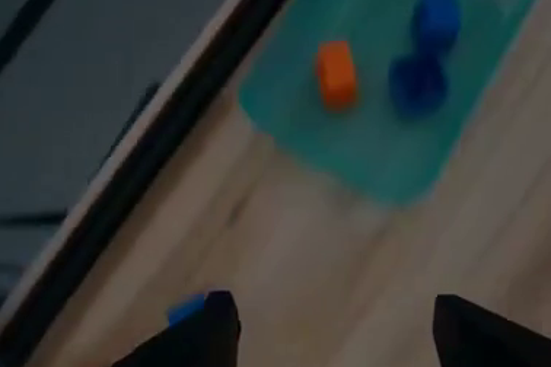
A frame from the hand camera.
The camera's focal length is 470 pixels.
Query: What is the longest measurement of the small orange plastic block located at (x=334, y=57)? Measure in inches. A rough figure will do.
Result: 2
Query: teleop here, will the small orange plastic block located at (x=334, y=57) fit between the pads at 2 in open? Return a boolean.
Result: true
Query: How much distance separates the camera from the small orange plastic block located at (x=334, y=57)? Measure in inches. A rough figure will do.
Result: 12
